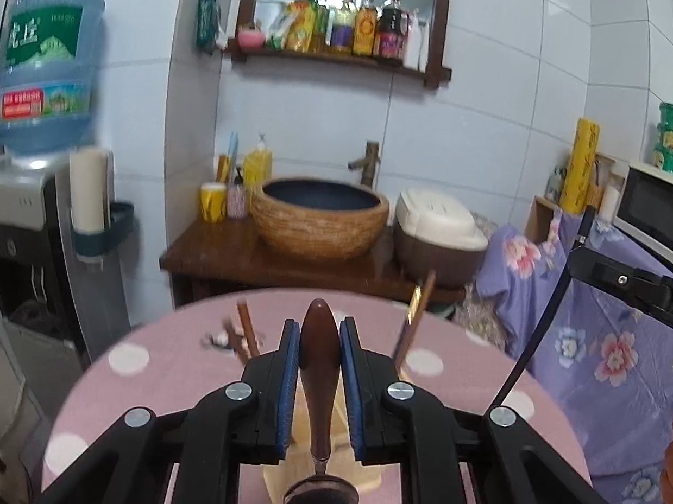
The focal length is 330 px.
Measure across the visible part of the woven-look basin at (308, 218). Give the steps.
Actual size ≈ 34.1 cm
Edge pixels: (252, 209), (383, 228)
Size in the image = √((383 - 252)² + (228 - 209)²) = 132 px
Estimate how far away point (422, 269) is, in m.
0.774
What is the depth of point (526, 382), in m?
0.489
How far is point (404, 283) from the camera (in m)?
0.795
